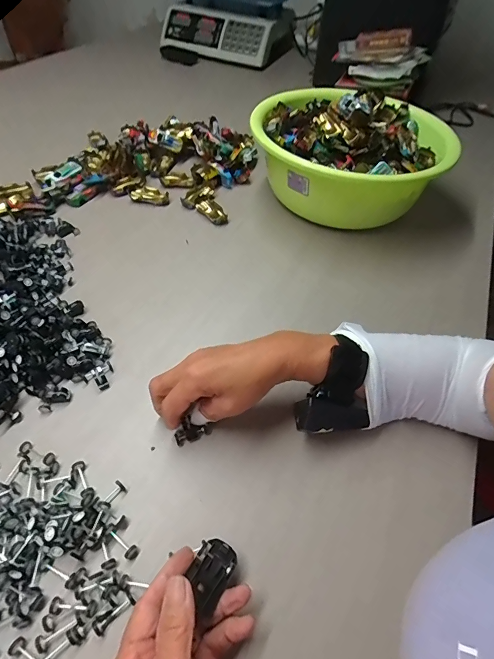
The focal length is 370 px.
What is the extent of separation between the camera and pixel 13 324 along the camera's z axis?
405 millimetres

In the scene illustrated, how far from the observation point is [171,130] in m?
0.700

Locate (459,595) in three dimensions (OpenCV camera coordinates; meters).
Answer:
(0.125, 0.156, 0.206)

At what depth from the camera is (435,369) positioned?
337 millimetres

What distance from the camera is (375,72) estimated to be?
0.774 metres

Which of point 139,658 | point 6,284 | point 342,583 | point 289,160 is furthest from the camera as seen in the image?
point 289,160

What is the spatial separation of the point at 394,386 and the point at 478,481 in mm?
114

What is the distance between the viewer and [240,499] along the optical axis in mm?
329

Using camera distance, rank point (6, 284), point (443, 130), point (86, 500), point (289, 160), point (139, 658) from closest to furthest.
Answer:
point (139, 658) → point (86, 500) → point (6, 284) → point (289, 160) → point (443, 130)

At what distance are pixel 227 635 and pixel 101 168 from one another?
2.219 ft

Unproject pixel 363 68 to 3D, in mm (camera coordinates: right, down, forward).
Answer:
(253, -560, 779)

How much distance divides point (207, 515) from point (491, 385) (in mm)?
264

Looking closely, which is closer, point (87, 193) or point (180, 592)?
point (180, 592)

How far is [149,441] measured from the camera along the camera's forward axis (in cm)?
35.8

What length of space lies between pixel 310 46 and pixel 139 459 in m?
1.349

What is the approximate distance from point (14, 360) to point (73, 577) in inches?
8.35

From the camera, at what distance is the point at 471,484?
31.8 centimetres

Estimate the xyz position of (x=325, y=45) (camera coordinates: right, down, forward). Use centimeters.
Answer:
(19.7, -70.7, 90.9)

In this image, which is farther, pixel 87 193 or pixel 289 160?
pixel 87 193

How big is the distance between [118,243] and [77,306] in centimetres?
15.8

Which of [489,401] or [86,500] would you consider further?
[86,500]

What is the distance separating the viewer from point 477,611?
0.627ft

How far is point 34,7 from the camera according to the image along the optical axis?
6.064ft
